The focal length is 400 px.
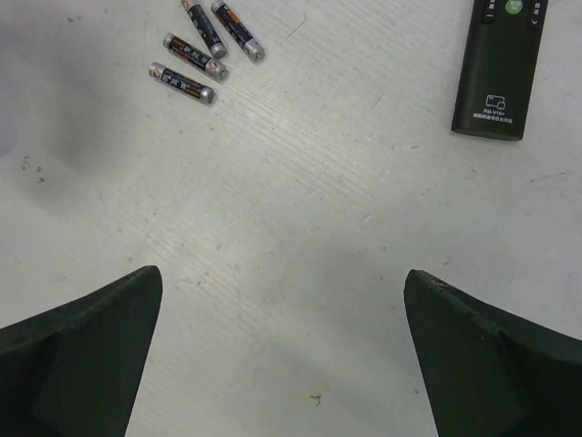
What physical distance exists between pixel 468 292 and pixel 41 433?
0.224 m

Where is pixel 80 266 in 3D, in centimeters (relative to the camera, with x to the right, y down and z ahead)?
(-14.0, 3.2, 26.5)

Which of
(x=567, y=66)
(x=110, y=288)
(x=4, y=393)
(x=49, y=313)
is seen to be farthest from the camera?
(x=567, y=66)

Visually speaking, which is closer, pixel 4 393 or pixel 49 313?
pixel 4 393

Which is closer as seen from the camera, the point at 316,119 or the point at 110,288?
the point at 110,288

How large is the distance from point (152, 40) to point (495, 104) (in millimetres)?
213

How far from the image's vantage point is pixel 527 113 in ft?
0.772

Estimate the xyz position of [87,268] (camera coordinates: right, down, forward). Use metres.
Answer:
(-0.135, 0.033, 0.264)

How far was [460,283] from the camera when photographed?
0.239 m

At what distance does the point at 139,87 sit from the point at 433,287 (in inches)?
8.86

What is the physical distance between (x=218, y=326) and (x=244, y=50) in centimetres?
17.3

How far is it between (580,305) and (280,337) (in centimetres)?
17.7

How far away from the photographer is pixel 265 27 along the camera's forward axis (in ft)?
0.828

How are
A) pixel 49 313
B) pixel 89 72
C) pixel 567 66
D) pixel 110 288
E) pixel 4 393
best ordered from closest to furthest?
1. pixel 4 393
2. pixel 49 313
3. pixel 110 288
4. pixel 567 66
5. pixel 89 72

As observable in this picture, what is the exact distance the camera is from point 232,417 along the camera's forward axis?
0.253 metres

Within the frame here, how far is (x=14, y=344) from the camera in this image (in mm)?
75

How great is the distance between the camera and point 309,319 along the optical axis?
0.814ft

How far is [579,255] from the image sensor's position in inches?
9.13

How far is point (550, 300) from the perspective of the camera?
233mm

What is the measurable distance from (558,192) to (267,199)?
0.564 ft

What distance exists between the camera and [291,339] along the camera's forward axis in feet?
0.818

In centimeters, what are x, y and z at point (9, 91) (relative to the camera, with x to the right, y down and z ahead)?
(-19.1, -8.6, 27.1)

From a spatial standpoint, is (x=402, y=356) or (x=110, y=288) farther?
(x=402, y=356)
